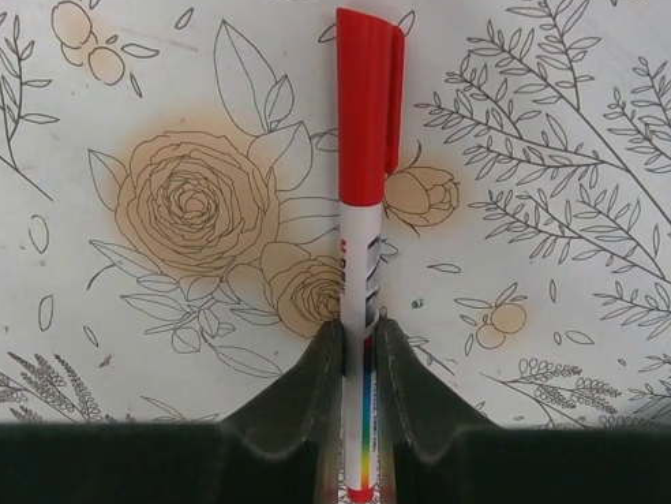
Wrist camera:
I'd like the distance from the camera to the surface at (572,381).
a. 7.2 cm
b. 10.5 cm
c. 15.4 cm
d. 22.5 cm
c. 15.4 cm
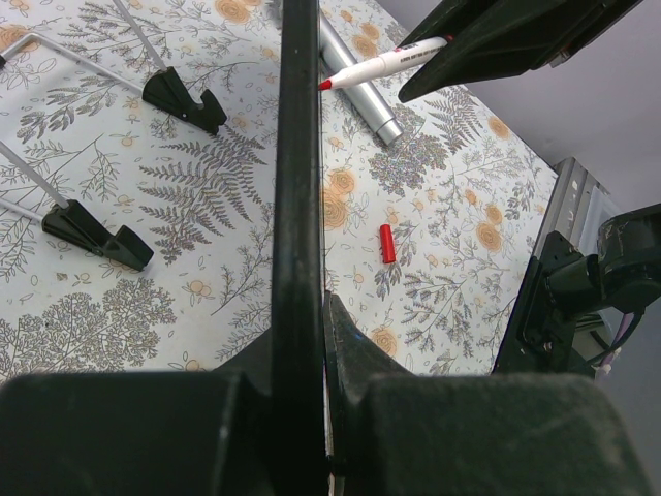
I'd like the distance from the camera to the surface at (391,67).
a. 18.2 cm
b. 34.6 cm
a. 18.2 cm
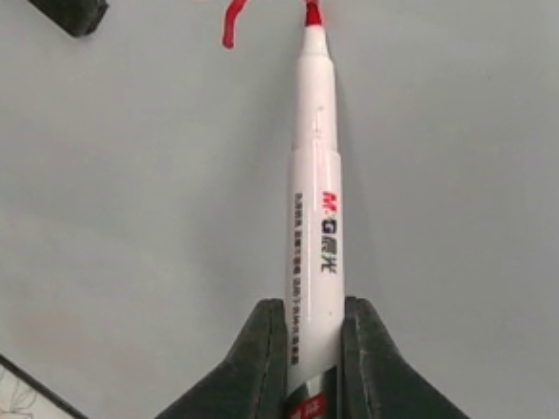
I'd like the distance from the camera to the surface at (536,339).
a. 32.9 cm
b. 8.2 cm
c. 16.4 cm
c. 16.4 cm
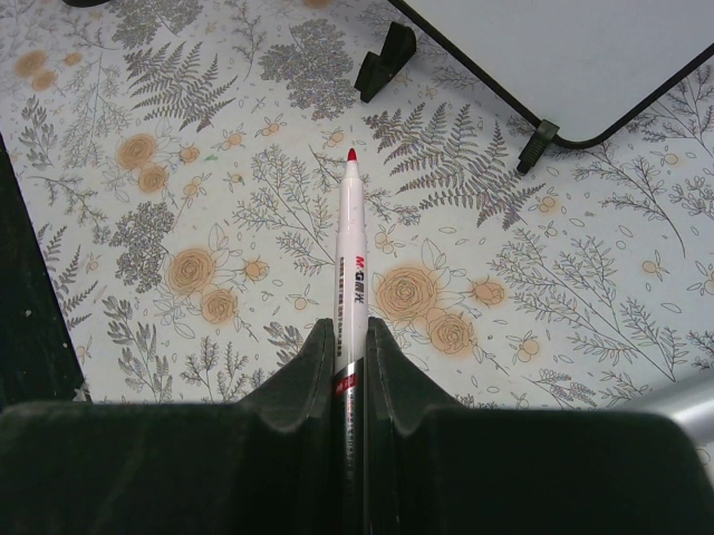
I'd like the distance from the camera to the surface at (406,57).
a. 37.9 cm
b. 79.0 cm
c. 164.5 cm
a. 37.9 cm
